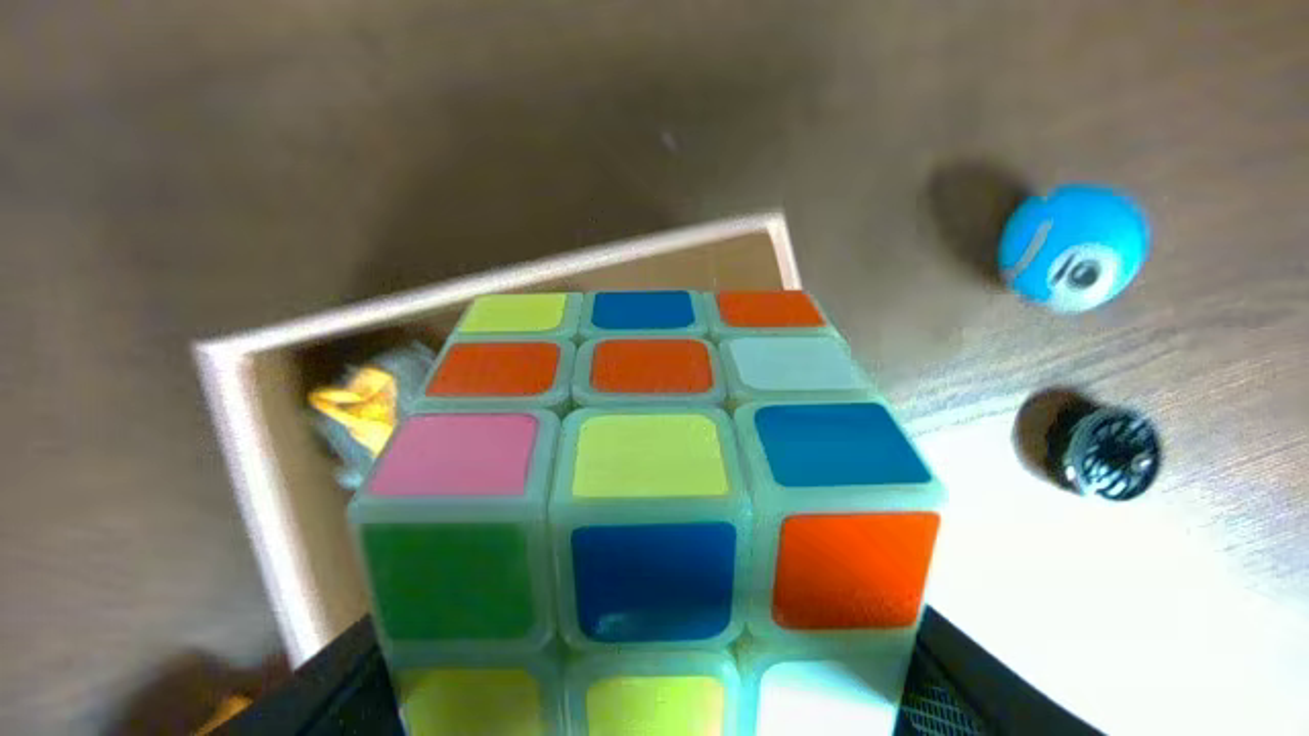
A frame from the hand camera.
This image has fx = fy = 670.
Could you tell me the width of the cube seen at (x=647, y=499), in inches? Looks like 0.7 inches.
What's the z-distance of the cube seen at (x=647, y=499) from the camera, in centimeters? It's roughly 6.0 centimeters from the lens.
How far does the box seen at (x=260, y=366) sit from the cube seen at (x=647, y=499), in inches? approx 7.8 inches
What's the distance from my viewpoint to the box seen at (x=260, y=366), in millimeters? Estimated at 212 millimeters.
